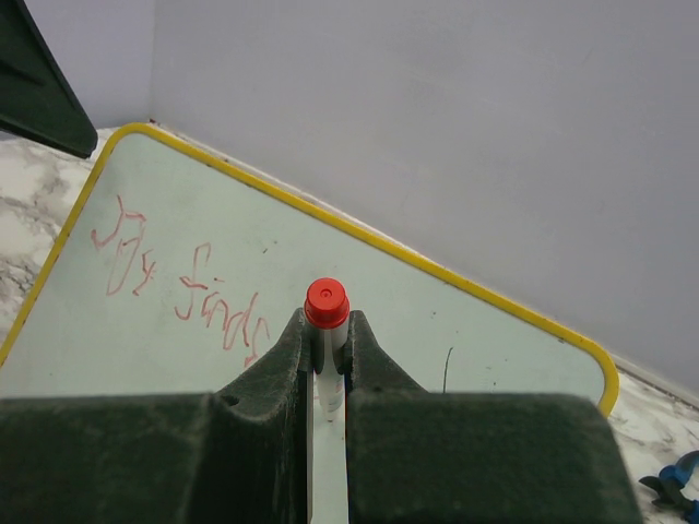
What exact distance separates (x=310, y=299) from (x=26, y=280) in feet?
1.304

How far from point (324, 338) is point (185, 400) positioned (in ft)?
0.247

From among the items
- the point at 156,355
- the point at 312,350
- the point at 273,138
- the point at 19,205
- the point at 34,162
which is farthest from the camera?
the point at 273,138

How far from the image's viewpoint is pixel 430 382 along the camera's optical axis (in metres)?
0.205

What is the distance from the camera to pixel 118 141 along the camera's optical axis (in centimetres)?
24.9

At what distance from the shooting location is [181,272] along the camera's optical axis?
0.233 m

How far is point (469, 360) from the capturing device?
0.203m

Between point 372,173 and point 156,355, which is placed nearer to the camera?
point 156,355

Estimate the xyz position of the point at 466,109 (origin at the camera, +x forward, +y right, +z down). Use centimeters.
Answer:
(57.2, 15.3, -20.9)

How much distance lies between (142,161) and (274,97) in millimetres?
483

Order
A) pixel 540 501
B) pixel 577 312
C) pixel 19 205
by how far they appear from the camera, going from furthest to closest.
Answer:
pixel 577 312, pixel 19 205, pixel 540 501

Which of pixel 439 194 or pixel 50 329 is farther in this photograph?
pixel 439 194

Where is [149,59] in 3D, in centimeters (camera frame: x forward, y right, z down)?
(74.6, -36.0, -36.3)

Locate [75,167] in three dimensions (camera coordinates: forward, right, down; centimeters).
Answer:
(55.8, -36.5, -12.9)

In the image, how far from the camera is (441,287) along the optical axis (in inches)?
8.23

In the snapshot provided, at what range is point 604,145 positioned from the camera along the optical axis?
521 mm

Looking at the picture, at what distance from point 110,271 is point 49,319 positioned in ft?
0.153

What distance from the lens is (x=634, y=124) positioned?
50.2 cm

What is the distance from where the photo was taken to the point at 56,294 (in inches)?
9.64

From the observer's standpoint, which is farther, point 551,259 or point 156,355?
point 551,259

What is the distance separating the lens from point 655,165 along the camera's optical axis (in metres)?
0.506

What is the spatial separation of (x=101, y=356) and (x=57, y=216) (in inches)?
12.29

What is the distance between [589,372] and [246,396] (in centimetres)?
17.3
